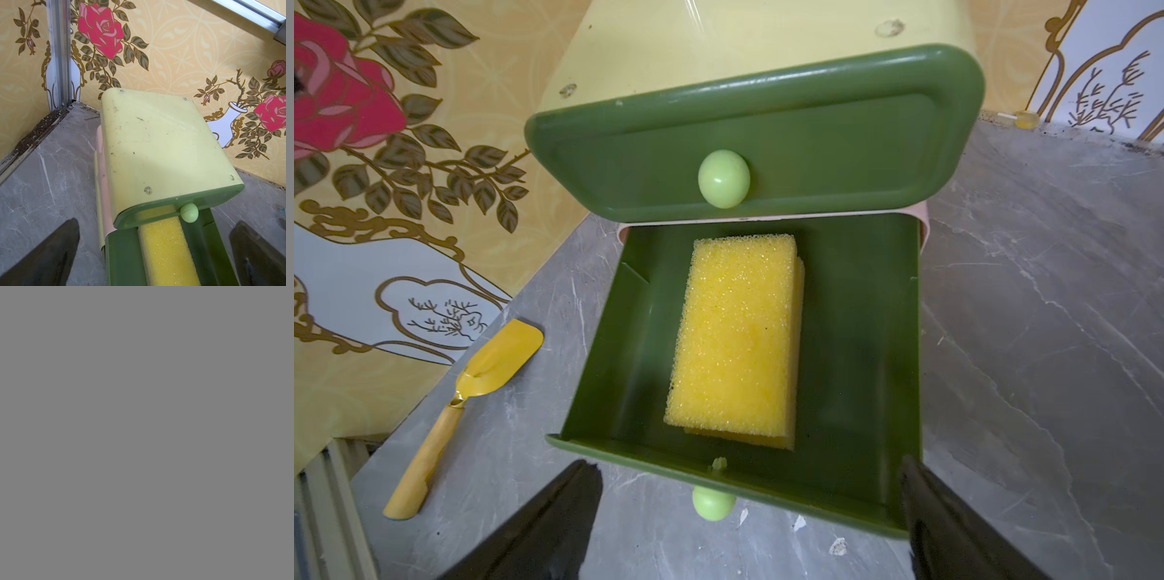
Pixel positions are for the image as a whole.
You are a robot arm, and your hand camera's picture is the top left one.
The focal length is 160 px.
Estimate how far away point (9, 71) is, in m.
0.34
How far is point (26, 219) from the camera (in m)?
0.31
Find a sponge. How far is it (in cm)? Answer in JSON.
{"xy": [167, 252], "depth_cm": 24.8}
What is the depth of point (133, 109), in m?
0.25
